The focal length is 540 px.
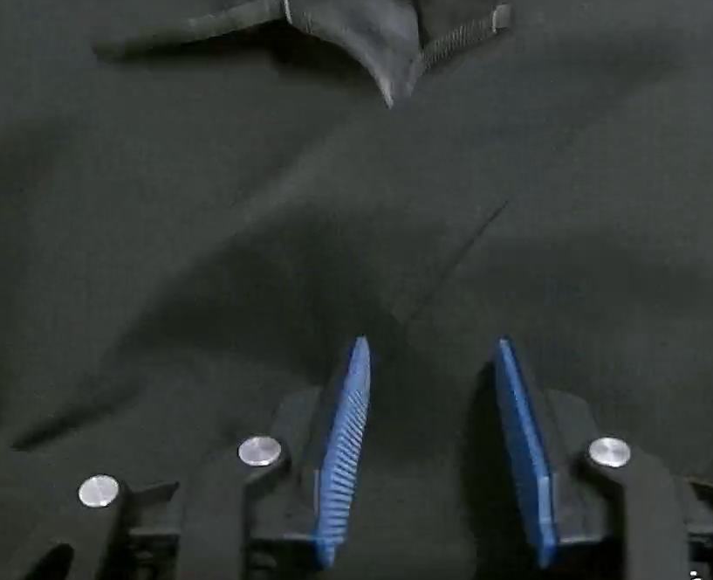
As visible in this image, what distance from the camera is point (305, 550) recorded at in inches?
2.67

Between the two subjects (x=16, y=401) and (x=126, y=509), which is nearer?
(x=126, y=509)

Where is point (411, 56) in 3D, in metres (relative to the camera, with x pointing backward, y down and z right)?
(-0.283, -0.133, 0.029)

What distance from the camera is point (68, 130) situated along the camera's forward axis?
0.712ft

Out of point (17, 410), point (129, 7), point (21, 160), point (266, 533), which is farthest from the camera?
point (129, 7)

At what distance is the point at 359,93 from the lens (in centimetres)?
26.6

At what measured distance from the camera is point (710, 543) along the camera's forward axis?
0.059 m

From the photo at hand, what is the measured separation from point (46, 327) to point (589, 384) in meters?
0.172

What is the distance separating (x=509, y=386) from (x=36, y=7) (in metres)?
0.283

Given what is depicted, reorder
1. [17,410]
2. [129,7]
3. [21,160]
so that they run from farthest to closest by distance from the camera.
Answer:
[129,7]
[21,160]
[17,410]

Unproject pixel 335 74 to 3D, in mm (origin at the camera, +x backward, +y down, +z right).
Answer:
(-271, -115, -13)

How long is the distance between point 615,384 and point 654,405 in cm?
1.2

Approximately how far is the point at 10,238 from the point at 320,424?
16.9cm

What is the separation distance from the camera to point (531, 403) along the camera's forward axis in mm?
89

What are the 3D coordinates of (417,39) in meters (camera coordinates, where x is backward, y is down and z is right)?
(-0.292, -0.148, 0.034)

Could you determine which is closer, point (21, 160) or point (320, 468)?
point (320, 468)

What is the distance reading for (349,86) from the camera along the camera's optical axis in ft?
0.876

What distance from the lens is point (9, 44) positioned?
202 millimetres

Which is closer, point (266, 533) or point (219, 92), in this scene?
point (266, 533)

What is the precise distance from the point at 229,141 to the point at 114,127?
58 millimetres

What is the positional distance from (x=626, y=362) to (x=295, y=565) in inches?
3.58

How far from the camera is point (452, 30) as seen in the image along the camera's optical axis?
279mm

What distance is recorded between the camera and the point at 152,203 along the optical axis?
0.688ft
